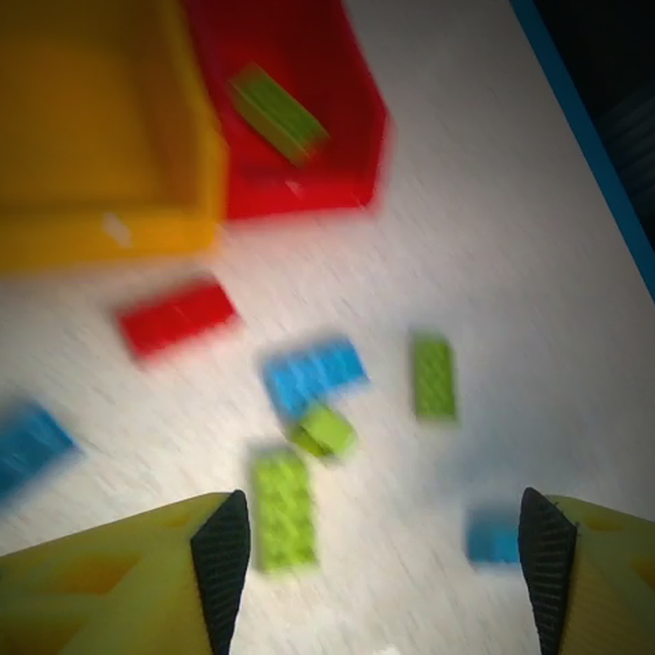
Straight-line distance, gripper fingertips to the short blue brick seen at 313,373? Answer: About 24.8 cm
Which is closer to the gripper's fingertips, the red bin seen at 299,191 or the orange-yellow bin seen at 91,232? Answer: The orange-yellow bin
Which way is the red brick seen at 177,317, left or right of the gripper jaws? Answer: Left
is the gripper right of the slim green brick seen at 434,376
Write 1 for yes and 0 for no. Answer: 0
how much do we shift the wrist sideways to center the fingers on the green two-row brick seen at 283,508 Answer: Left 5.8 cm
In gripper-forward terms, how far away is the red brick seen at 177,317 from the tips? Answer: About 20.5 cm
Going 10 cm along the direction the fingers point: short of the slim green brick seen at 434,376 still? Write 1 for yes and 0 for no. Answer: 1
